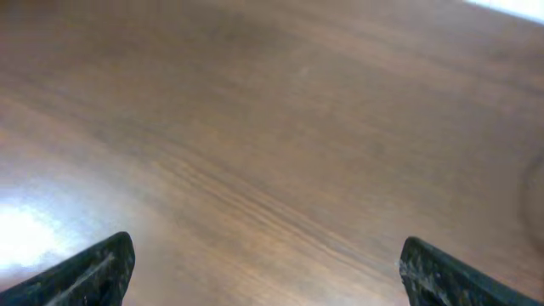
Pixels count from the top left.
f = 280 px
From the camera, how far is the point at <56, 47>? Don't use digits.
Forty-seven centimetres.
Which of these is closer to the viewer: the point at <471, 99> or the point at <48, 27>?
The point at <471, 99>.
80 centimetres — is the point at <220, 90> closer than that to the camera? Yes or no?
Yes.
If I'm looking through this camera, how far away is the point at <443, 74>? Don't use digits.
Thirty-nine centimetres.
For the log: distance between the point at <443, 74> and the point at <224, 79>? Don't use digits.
Thirty-two centimetres.
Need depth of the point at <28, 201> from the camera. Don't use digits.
Forty-two centimetres.
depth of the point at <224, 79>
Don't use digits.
Forty-two centimetres.
